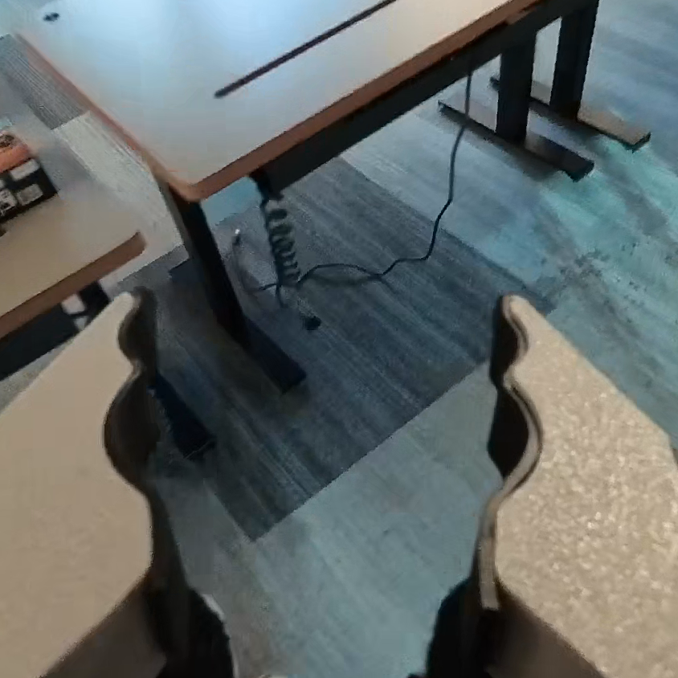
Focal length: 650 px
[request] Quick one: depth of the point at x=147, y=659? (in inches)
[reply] Approximately 2.8 inches.
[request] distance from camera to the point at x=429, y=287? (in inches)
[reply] Approximately 67.1 inches.
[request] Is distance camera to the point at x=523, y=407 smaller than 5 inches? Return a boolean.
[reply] True
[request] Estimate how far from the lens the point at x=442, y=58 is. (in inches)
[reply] Approximately 46.0 inches.
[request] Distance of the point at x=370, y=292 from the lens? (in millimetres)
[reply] Approximately 1721 millimetres.
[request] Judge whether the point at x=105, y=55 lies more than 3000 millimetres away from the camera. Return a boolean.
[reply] False
